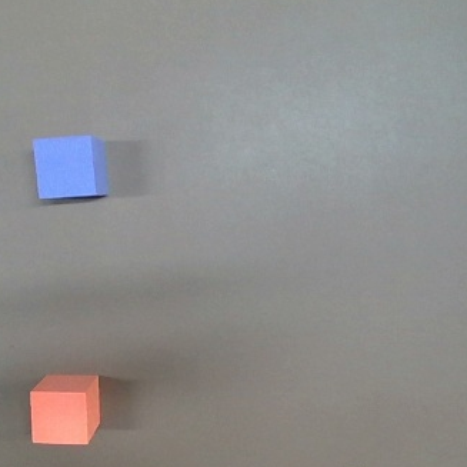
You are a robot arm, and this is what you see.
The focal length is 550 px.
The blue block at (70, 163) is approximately 7.1 cm in width.
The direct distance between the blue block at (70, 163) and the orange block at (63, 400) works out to 25.2 cm.
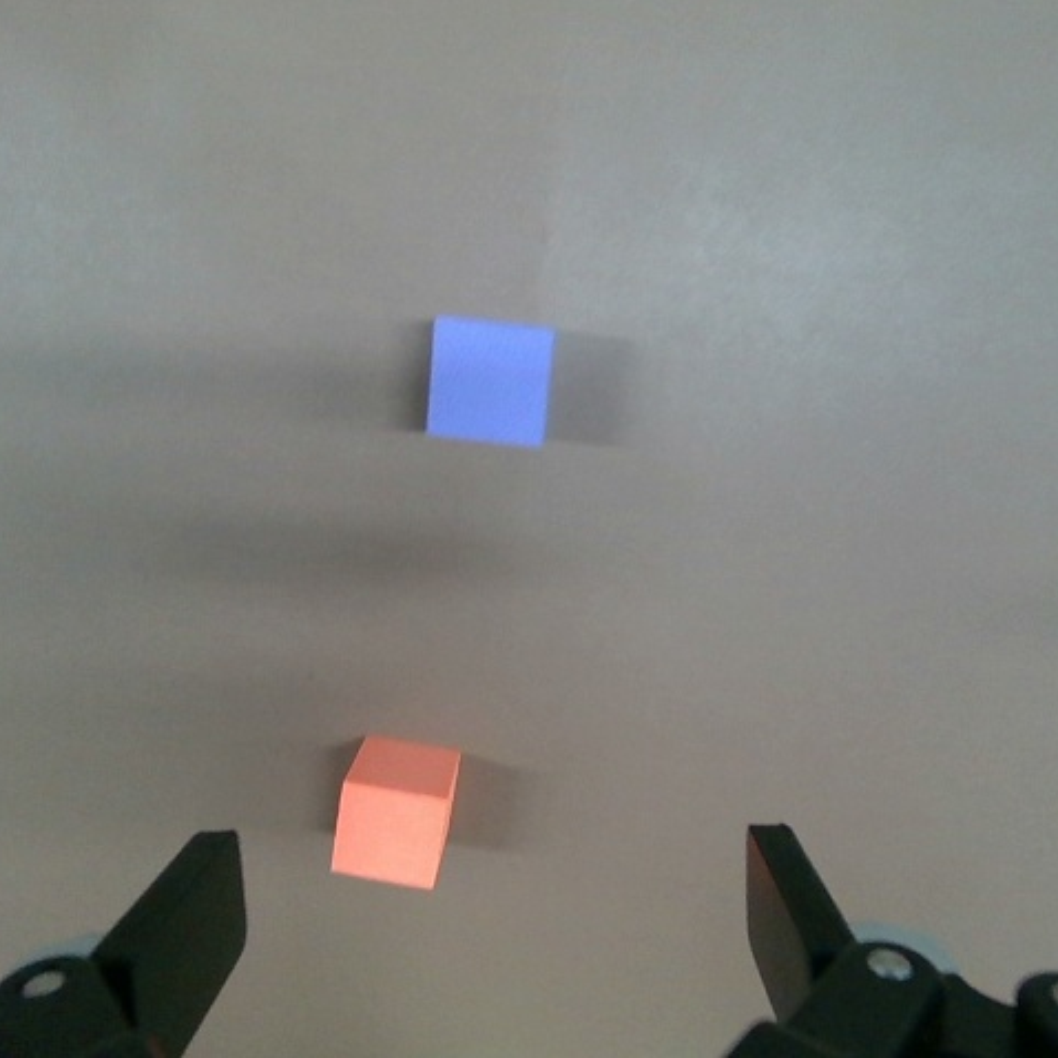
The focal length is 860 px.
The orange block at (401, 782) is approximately 6.3 cm in width.
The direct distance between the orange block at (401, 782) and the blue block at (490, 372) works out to 24.4 cm.
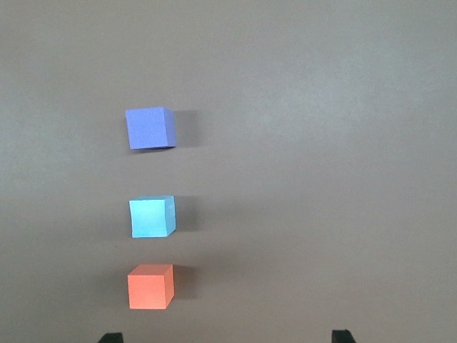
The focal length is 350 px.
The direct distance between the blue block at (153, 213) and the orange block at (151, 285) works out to 12.3 cm.
